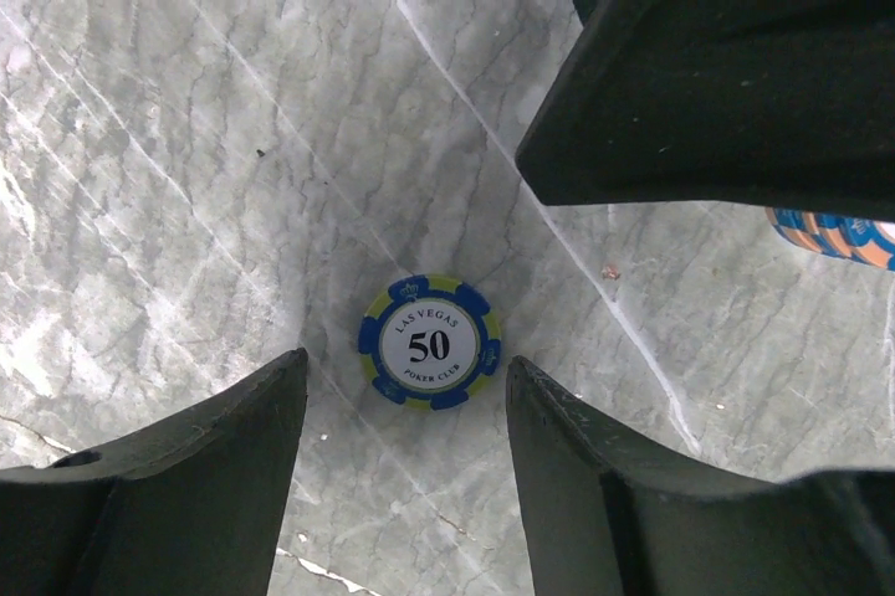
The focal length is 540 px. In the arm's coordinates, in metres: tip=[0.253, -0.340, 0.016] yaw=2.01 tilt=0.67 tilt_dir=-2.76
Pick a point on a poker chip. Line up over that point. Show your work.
Poker chip: pixel (430, 332)
Going straight down, the gripper lands at: (405, 359)
Error right in the picture: about 0.007 m
Error up in the picture: about 0.009 m
Picture right, in the arm's axes = (cos(yaw), sin(yaw)) = (cos(2.01), sin(2.01)) = (-0.425, 0.905)
Picture up, in the arm's axes = (-sin(yaw), cos(yaw)) = (-0.905, -0.425)
Move = error right * picture right + error up * picture up = 0.007 * (-0.425, 0.905) + 0.009 * (-0.905, -0.425) = (-0.011, 0.003) m
Target = tip + move = (0.253, -0.340) + (-0.011, 0.003) = (0.242, -0.337) m
Length of the move = sqrt((-0.011)^2 + 0.003^2) = 0.011 m
Lined up already (within 0.02 m)? 0.011 < 0.02, so yes
